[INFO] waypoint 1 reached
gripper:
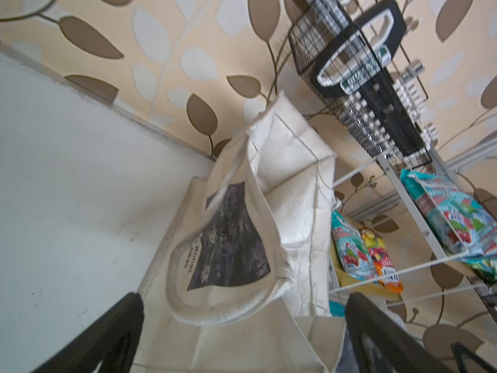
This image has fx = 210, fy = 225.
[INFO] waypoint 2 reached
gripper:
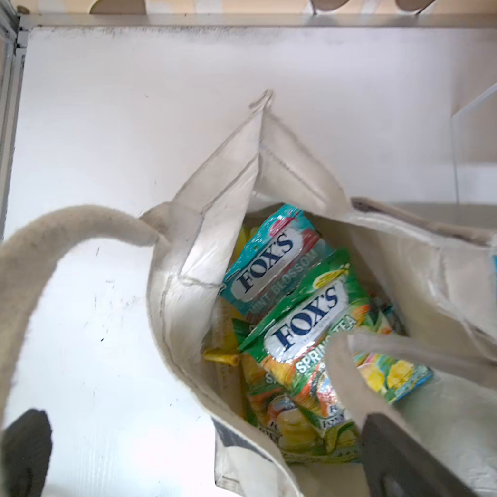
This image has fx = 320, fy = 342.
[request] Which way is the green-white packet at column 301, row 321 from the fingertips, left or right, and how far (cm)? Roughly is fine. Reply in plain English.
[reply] Probably 9 cm to the right.
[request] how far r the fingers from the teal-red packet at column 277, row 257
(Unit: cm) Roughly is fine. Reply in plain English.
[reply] About 27 cm straight-line.
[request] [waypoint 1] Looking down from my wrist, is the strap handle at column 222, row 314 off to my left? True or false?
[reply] True
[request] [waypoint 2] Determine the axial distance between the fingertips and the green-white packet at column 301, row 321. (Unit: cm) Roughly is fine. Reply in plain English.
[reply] The green-white packet at column 301, row 321: 17 cm.
